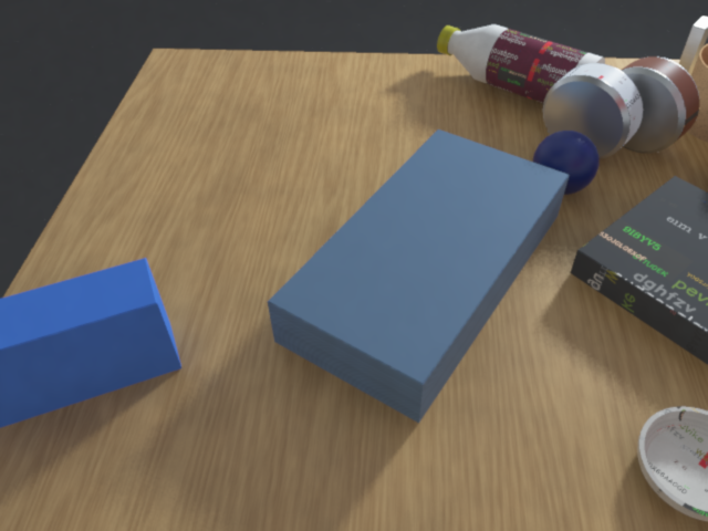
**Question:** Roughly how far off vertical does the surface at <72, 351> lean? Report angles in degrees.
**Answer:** 0°.

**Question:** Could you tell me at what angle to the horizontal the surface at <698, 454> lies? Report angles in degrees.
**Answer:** 0°.

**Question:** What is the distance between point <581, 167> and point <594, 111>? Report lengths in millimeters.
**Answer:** 69 millimeters.

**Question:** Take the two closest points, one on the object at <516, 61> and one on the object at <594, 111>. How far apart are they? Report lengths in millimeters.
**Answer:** 13 millimeters.

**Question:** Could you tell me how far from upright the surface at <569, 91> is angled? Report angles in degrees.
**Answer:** 0°.

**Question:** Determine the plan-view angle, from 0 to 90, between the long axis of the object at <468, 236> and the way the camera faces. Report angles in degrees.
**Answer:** 35°.

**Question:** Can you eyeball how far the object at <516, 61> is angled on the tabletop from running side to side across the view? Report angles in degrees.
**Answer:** 38°.

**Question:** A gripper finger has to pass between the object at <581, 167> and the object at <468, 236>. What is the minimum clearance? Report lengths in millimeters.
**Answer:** 10 millimeters.

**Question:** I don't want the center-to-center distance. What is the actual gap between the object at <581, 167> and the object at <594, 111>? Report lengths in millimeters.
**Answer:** 20 millimeters.

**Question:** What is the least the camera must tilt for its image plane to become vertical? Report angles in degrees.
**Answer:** 46°.

